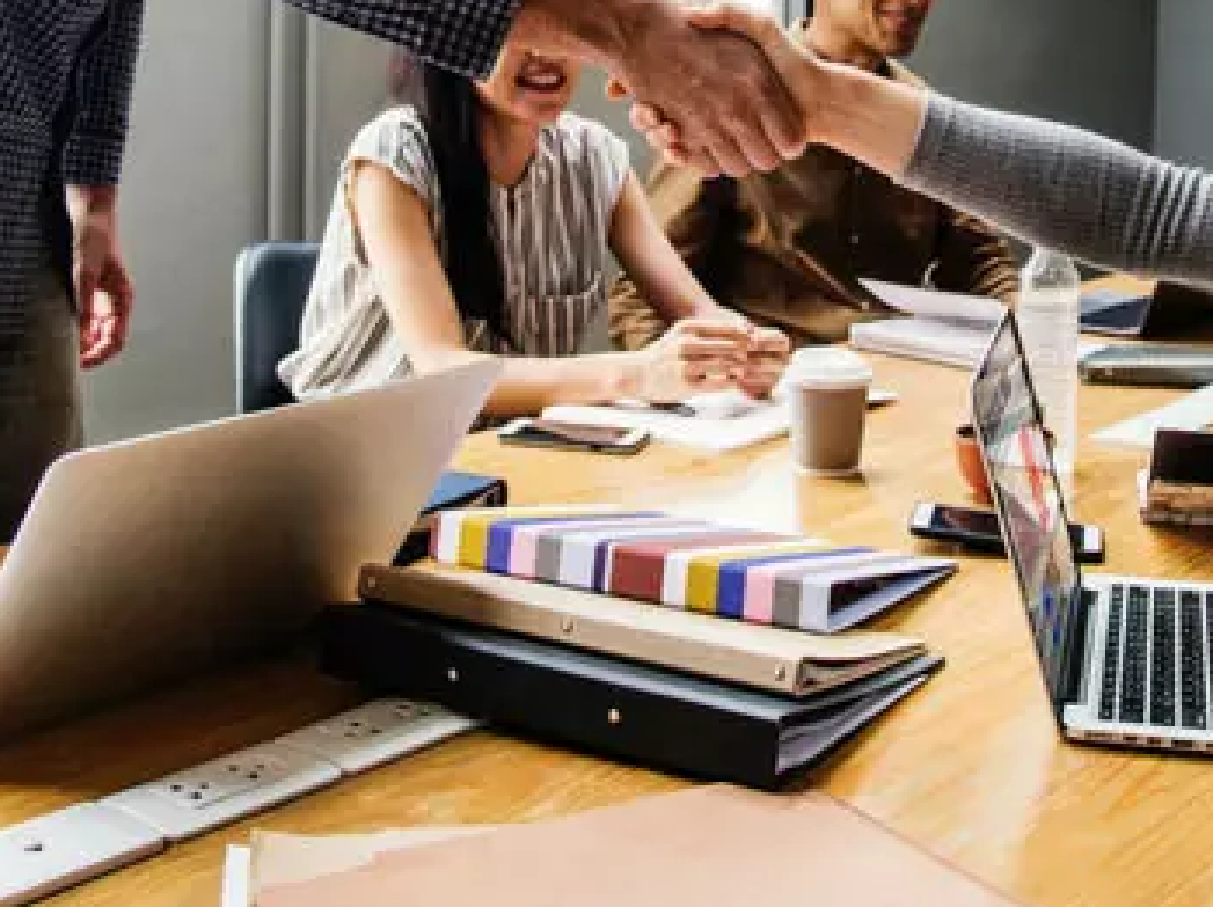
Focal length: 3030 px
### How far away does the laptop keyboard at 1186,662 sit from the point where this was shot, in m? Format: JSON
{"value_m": 1.69}

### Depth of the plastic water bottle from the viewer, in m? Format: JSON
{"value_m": 2.36}

